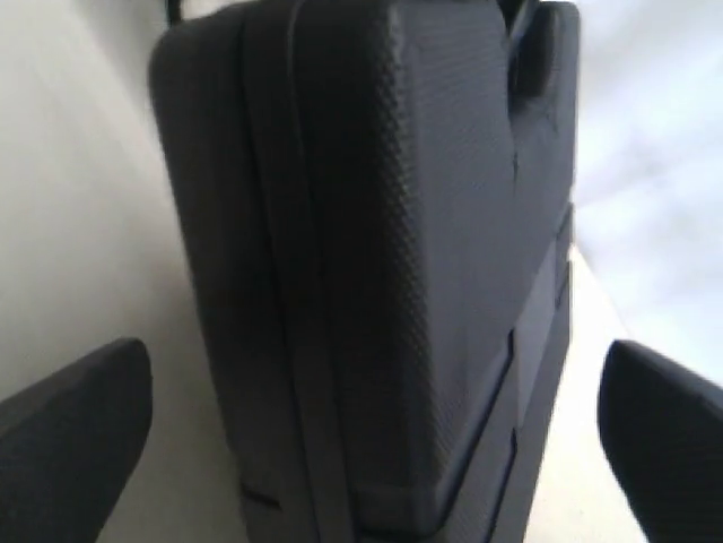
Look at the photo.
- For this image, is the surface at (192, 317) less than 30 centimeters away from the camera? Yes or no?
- Yes.
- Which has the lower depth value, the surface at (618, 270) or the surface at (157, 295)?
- The surface at (157, 295).
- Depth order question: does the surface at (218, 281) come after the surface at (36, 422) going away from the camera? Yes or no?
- Yes.
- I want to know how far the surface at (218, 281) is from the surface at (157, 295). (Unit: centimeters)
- 11 centimeters.
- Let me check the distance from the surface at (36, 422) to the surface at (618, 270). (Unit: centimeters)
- 65 centimeters.
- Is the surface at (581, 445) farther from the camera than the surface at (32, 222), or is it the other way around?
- The surface at (581, 445).
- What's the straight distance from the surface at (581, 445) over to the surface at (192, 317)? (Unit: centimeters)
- 35 centimeters.
